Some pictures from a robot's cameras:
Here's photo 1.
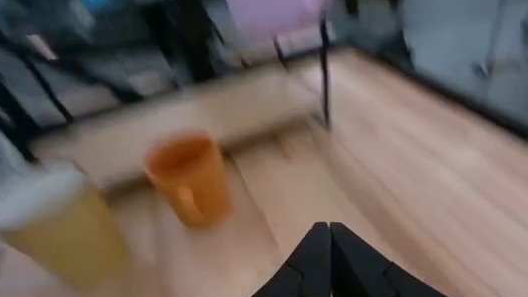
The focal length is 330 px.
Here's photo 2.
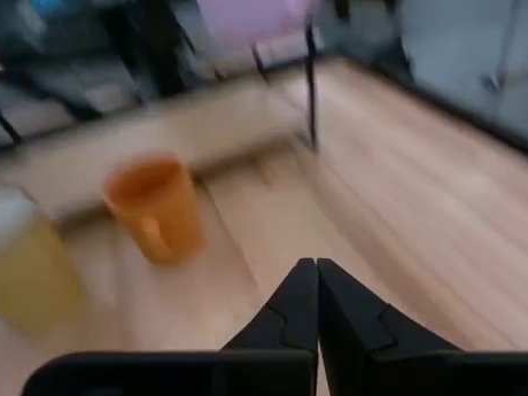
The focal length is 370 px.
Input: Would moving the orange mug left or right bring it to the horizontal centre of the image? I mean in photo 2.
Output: right
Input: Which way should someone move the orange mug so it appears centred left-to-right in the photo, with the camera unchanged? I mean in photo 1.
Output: right
